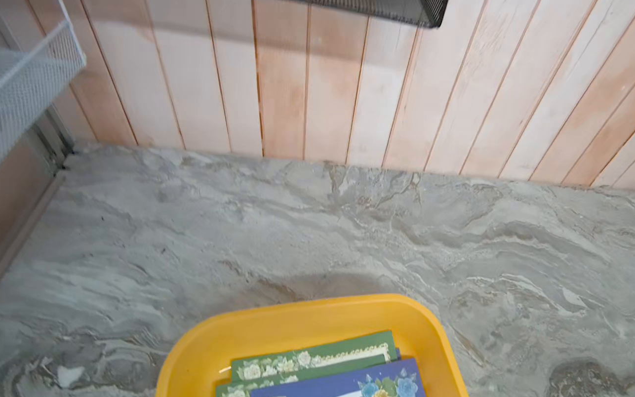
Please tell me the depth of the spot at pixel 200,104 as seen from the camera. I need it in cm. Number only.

49

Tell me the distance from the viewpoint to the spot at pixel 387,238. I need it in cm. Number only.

44

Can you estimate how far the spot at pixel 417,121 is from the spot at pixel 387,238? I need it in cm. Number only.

18

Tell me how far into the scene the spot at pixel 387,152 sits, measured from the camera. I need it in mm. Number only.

535

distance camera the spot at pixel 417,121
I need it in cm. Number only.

50

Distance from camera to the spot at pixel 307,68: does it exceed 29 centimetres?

Yes.

